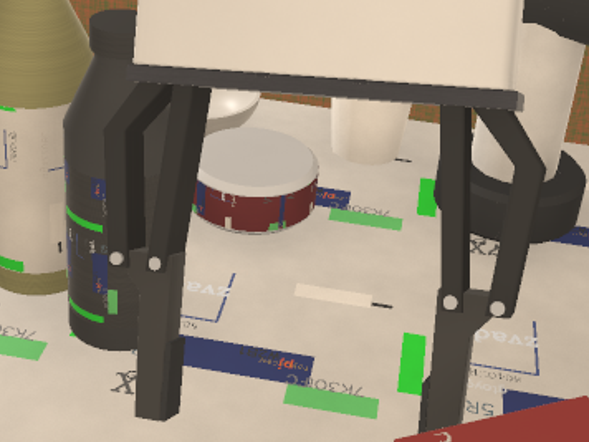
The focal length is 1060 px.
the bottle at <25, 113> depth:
53.2 cm
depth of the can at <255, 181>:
64.9 cm
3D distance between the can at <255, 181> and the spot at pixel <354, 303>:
10.0 cm
